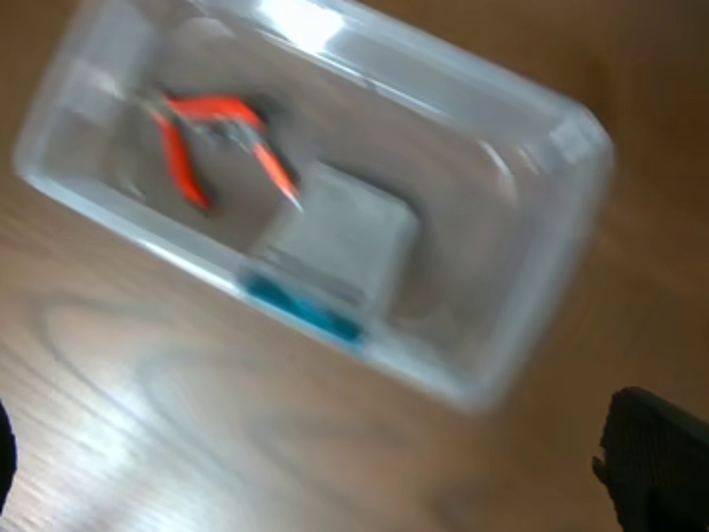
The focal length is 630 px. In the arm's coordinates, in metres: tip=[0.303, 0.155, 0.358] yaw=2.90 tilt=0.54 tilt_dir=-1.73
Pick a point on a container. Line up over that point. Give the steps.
Container: at (564, 127)
Where the gripper would land: (321, 323)
Error right in the image ≈ 0.147 m
Error up in the image ≈ 0.117 m
Image right, in the arm's axes = (cos(yaw), sin(yaw)) = (cos(2.90), sin(2.90)) = (-0.971, 0.239)
Image up, in the arm's axes = (-sin(yaw), cos(yaw)) = (-0.239, -0.971)
Move = error right × image right + error up × image up = 0.147 × (-0.971, 0.239) + 0.117 × (-0.239, -0.971) = (-0.171, -0.078) m
Target = tip + move = (0.303, 0.155) + (-0.171, -0.078) = (0.132, 0.077) m
Length of the move = √((-0.171)² + (-0.078)²) = 0.188 m
Lined up before moving (within 0.02 m)? 0.188 ≥ 0.02, so no
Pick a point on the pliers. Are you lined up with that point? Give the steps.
Pliers: at (181, 162)
Where the gripper would land: (321, 323)
Error right in the image ≈ -0.106 m
Error up in the image ≈ 0.112 m
Image right, in the arm's axes = (cos(yaw), sin(yaw)) = (cos(2.90), sin(2.90)) = (-0.971, 0.239)
Image up, in the arm's axes = (-sin(yaw), cos(yaw)) = (-0.239, -0.971)
Move = error right × image right + error up × image up = -0.106 × (-0.971, 0.239) + 0.112 × (-0.239, -0.971) = (0.076, -0.134) m
Target = tip + move = (0.303, 0.155) + (0.076, -0.134) = (0.379, 0.021) m
Length of the move = √(0.076² + (-0.134)²) = 0.154 m
Lined up (within 0.02 m)? 0.154 ≥ 0.02, so no
